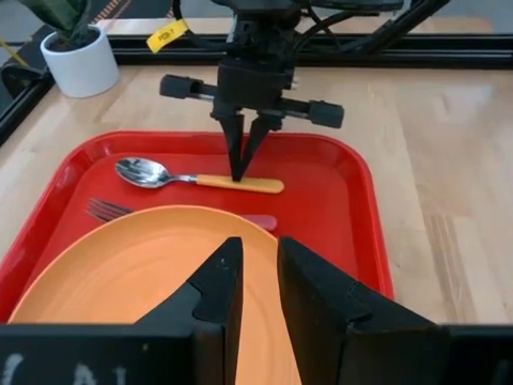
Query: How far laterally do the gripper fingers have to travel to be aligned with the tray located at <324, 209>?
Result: 89 millimetres to the right.
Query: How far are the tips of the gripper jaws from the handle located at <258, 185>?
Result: 278 millimetres.
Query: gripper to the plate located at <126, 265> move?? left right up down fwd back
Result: 106 millimetres to the left, 117 millimetres down and 185 millimetres forward.
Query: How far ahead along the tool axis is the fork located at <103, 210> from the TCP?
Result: 260 millimetres.
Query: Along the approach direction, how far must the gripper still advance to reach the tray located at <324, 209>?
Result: 240 millimetres.
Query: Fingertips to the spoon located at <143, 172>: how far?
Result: 319 millimetres.
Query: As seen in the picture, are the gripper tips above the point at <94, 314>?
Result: Yes.
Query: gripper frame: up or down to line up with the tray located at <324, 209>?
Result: Down.
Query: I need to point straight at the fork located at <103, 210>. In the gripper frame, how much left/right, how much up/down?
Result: 151 millimetres to the left and 91 millimetres down.
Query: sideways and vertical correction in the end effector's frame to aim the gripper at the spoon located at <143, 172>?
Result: 110 millimetres to the left and 57 millimetres down.
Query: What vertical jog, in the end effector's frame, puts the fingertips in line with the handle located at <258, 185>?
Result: 65 millimetres down.
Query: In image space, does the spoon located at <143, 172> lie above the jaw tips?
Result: Yes.
